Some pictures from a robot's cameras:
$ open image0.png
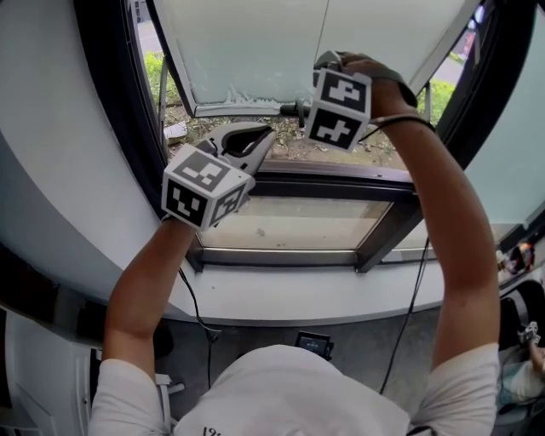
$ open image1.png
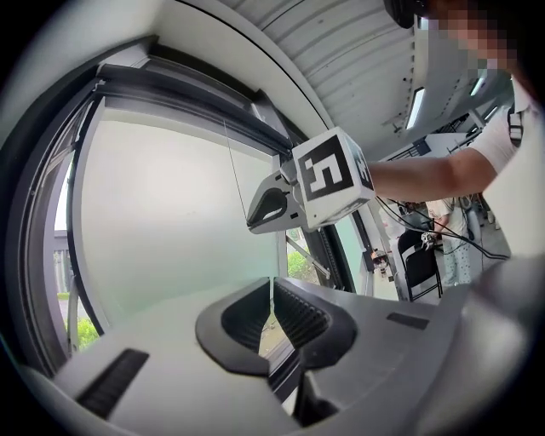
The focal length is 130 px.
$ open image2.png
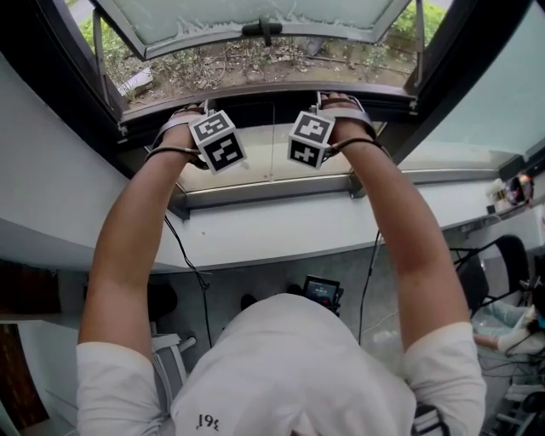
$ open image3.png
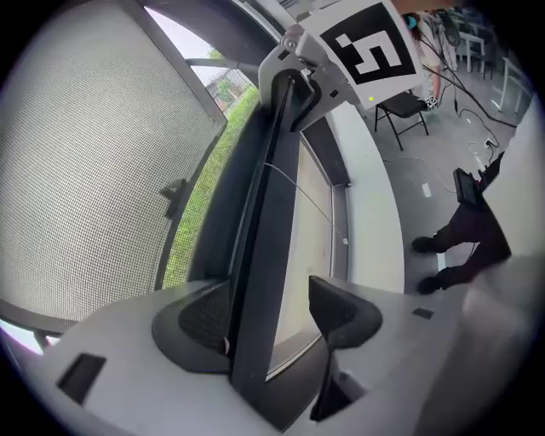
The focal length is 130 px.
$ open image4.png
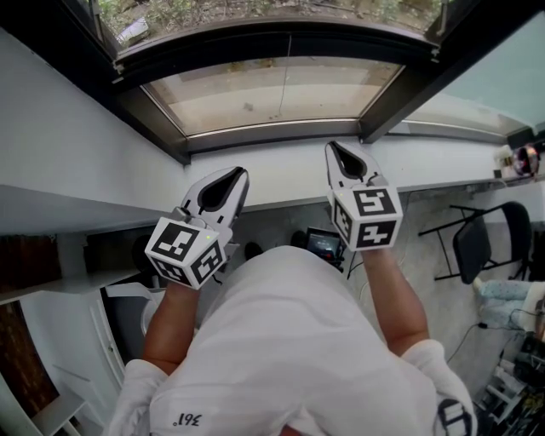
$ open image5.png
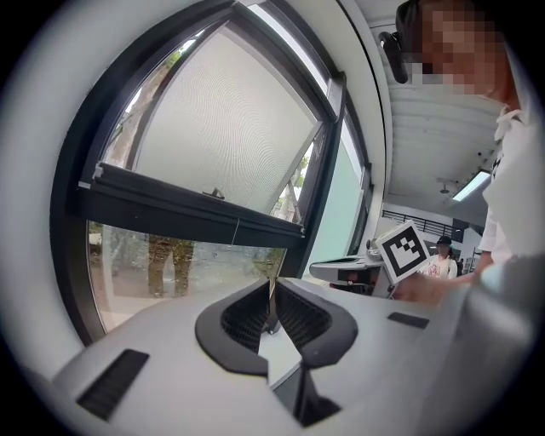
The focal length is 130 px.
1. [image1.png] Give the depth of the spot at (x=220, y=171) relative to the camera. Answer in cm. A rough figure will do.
approx. 46cm
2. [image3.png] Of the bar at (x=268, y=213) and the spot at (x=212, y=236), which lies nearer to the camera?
the spot at (x=212, y=236)
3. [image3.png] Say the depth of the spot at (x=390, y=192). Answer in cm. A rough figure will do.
approx. 60cm
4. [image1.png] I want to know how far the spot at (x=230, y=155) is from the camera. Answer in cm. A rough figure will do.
approx. 49cm
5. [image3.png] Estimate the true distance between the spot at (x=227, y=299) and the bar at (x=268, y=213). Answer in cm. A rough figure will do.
approx. 8cm
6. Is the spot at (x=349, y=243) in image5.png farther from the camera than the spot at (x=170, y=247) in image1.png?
yes
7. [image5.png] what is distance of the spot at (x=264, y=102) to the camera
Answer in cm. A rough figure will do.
approx. 52cm
